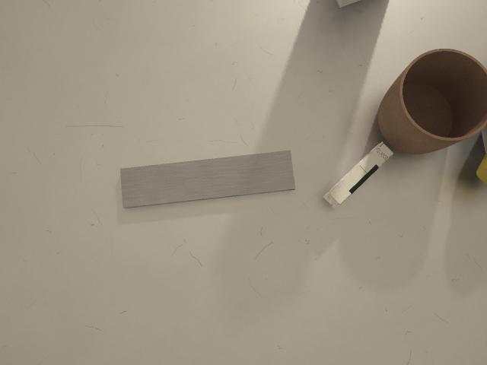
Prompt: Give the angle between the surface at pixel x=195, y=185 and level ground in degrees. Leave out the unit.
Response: 0

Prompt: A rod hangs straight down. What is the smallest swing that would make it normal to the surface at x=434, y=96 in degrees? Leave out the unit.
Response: 0

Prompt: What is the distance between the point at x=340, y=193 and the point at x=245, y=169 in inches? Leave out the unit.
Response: 3

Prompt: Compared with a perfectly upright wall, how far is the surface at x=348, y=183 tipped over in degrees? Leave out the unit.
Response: 89

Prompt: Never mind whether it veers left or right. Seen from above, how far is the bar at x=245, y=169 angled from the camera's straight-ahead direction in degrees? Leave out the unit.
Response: 83

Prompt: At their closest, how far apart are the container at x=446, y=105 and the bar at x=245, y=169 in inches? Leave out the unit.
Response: 3

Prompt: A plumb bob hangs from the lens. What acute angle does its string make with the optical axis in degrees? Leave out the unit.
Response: 8

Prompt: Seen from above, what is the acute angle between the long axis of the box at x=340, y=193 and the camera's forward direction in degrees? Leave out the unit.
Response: 46

